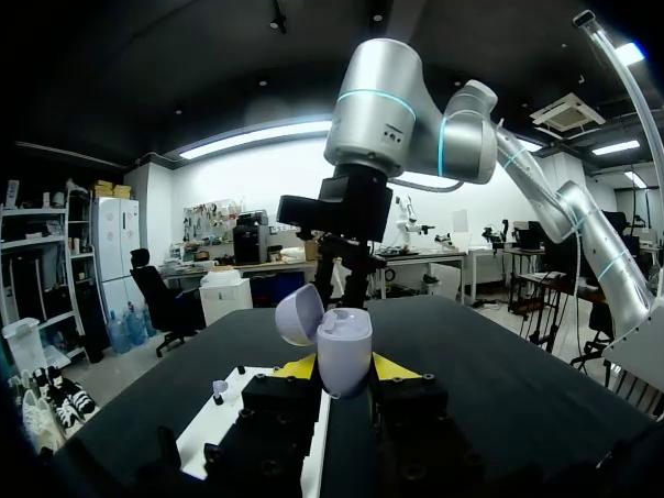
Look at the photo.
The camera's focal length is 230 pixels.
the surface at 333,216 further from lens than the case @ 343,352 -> yes
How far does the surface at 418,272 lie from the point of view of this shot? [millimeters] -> 3117 millimeters
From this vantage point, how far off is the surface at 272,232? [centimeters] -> 306.2 centimeters
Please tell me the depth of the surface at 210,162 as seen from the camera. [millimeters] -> 3263 millimeters
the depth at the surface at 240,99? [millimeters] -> 2619 millimeters
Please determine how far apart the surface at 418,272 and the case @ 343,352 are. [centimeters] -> 326.7 centimeters
